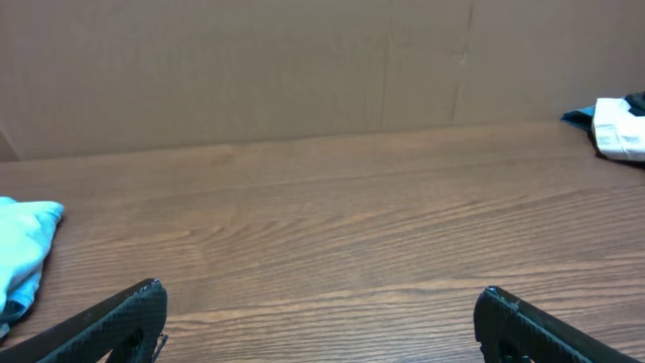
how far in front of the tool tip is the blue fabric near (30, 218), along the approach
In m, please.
~0.233 meters

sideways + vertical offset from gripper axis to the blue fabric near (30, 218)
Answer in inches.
12.7 inches to the left; 4.8 inches down

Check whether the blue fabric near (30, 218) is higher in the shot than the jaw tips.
yes

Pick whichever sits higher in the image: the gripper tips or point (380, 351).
the gripper tips

